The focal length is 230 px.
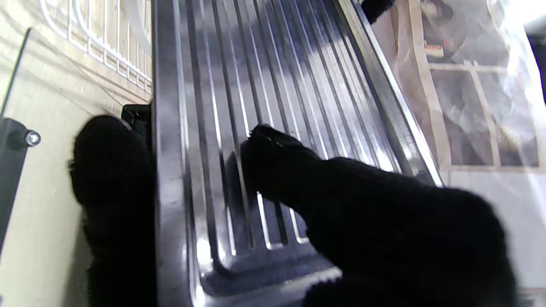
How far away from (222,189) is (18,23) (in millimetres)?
214

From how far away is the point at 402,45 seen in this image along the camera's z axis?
635 millimetres

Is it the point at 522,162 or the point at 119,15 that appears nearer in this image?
the point at 119,15

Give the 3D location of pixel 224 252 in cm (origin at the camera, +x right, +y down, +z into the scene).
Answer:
(-1.5, 3.8, 8.9)

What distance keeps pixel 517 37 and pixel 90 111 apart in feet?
3.362

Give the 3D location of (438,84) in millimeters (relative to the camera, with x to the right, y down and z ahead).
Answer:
(460, -181, 608)

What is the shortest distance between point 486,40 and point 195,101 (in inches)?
34.88

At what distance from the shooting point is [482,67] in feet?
2.015

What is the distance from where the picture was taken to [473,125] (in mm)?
584

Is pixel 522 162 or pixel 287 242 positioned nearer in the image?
pixel 287 242

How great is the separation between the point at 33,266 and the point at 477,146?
2.711ft

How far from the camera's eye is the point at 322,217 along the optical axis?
0.070m

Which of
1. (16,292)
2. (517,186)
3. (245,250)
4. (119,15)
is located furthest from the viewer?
(517,186)

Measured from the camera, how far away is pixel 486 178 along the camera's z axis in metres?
0.562

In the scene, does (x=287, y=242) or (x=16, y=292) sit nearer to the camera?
(x=287, y=242)

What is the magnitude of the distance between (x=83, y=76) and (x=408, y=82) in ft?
2.253

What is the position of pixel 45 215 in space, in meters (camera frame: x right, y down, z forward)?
(-0.186, 0.054, 0.196)

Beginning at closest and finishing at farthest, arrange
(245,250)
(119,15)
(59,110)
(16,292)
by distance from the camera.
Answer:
1. (245,250)
2. (16,292)
3. (59,110)
4. (119,15)

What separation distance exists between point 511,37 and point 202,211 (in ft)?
3.193

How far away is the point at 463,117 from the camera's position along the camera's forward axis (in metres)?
0.591

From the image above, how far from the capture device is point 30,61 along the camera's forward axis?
0.182 meters

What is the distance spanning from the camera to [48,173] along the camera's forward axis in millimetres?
200

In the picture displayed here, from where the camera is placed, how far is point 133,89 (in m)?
0.336
